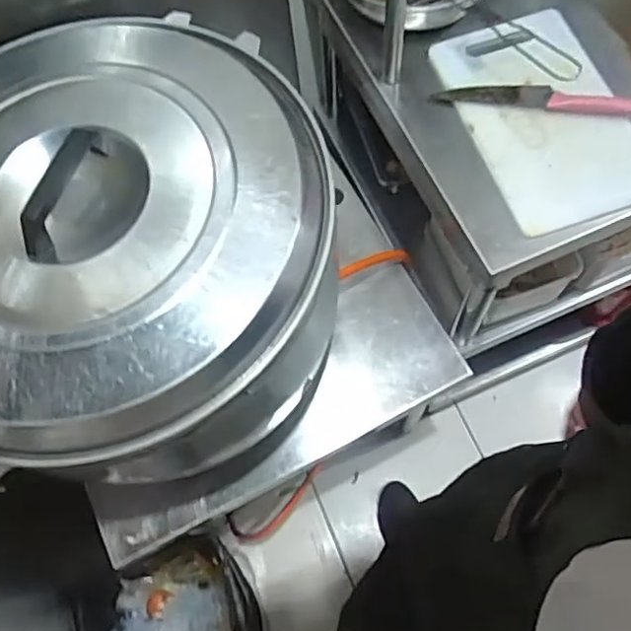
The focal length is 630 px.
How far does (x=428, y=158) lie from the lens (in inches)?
33.08

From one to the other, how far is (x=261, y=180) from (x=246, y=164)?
0.025m

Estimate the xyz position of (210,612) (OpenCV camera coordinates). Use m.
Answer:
(-0.193, 0.547, 1.160)

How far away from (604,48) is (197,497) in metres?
0.861

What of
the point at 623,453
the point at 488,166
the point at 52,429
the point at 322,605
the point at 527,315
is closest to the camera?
the point at 623,453

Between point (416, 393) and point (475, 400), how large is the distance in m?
0.669

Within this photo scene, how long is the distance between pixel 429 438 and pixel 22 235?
1.202 m

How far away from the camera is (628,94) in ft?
2.735

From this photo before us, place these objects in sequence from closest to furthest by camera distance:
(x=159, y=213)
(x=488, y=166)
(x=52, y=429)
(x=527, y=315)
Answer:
(x=52, y=429) < (x=159, y=213) < (x=488, y=166) < (x=527, y=315)

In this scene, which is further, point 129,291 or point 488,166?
point 488,166

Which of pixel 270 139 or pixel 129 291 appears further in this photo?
pixel 270 139

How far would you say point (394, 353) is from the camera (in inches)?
39.46

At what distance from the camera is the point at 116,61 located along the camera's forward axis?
0.689m

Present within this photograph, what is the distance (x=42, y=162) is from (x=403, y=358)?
0.601 m

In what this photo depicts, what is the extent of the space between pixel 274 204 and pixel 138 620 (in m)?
0.910

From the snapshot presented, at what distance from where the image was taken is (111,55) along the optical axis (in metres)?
0.697

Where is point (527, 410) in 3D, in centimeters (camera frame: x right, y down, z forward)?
(53.5, 24.0, 157.3)

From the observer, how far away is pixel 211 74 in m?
0.681

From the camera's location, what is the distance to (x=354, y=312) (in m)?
1.032

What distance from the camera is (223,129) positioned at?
0.642 metres

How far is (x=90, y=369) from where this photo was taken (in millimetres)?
560

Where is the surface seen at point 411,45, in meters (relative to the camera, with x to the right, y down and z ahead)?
(0.139, -0.388, 0.898)
